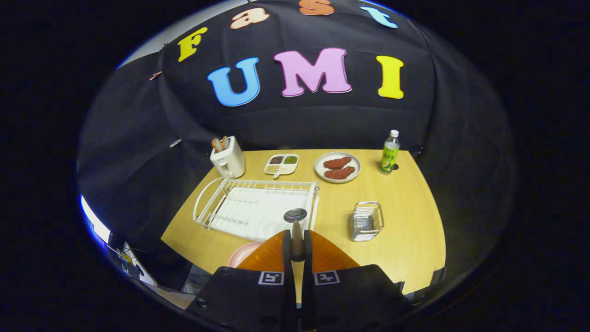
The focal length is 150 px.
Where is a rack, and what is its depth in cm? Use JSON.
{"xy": [256, 207], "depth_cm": 51.9}
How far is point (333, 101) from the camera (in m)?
0.680
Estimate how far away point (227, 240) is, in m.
0.419
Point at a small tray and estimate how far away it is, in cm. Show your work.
Pixel: (281, 164)
Opposite edges: (265, 166), (296, 166)
Apparent span = 296 - 265 = 31 px
Actual span ≈ 15.4 cm
Distance from the camera = focal length × actual span / apparent span = 150 × 15.4 / 31 = 74.5 cm
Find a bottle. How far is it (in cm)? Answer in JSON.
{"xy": [390, 152], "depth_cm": 49.5}
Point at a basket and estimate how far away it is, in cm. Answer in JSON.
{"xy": [366, 221], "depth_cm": 39.4}
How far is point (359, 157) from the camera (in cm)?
69.3
